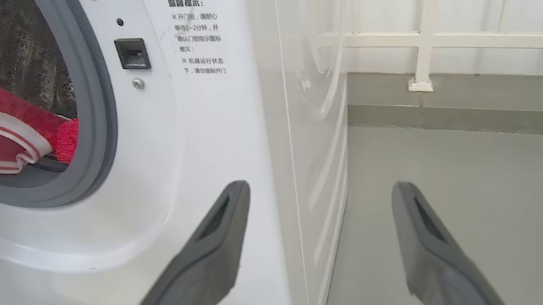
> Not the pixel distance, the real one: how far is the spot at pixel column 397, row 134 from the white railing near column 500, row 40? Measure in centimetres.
Approximately 41.0 cm.
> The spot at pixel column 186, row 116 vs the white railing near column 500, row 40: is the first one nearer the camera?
Yes.
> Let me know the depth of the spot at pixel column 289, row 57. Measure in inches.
Approximately 11.2 in.
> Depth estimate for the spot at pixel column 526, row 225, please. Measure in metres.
Approximately 0.671 m.
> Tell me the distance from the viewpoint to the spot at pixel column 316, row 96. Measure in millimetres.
Approximately 393 mm.
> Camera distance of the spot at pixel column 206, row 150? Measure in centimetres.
Approximately 27.1 cm.
